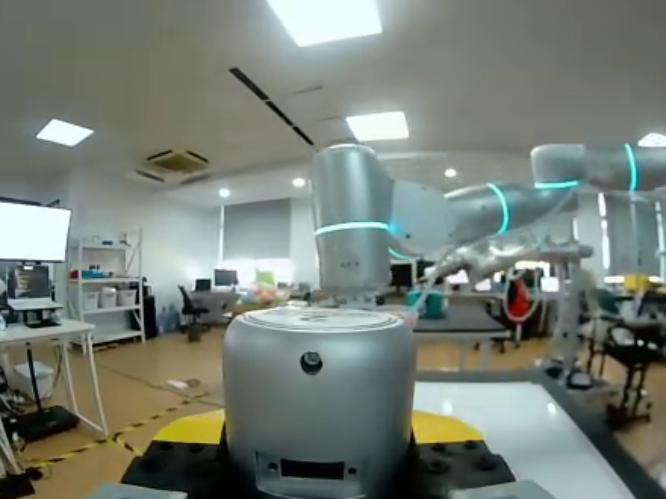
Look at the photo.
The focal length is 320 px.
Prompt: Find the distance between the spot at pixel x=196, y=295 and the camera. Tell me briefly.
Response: It's about 5.63 meters away.

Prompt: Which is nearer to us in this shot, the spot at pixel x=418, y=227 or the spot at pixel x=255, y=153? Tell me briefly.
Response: The spot at pixel x=418, y=227, it seems.

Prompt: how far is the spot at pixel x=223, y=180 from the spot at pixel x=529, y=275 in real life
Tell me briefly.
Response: The distance is about 4.95 meters.

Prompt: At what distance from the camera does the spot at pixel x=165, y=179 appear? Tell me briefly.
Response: It's about 4.53 meters away.

